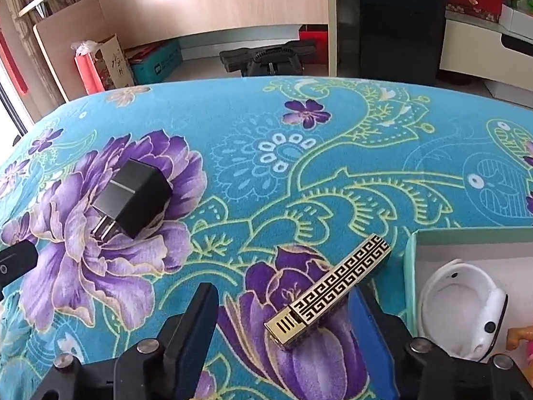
If a scanner bar swept this photo starting at its right side, which would it pass over sooner, the gold-and-black patterned bar or the plug?
Answer: the gold-and-black patterned bar
A cursor meant for the plug was placed on the gold-and-black patterned bar by mistake. Which direction, as seen in this photo, corrects it: left or right?
Answer: left
Ranking the objects by how close they appear to the image's bottom edge, closest first, does the plug rank above the gold-and-black patterned bar?
Answer: no
